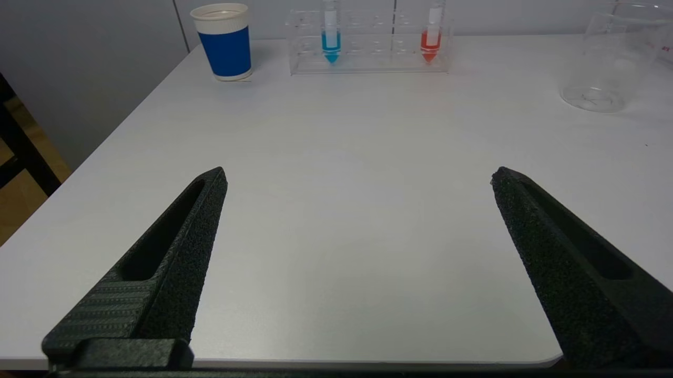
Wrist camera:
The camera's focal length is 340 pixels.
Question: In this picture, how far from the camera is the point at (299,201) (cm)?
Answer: 30.4 centimeters

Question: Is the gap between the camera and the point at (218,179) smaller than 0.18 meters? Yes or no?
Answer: Yes

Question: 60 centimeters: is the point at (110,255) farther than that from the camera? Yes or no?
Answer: No

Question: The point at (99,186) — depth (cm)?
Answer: 32.9 centimeters

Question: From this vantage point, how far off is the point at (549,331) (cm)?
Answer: 21.0 centimeters

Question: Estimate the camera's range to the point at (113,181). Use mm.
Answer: 336 millimeters

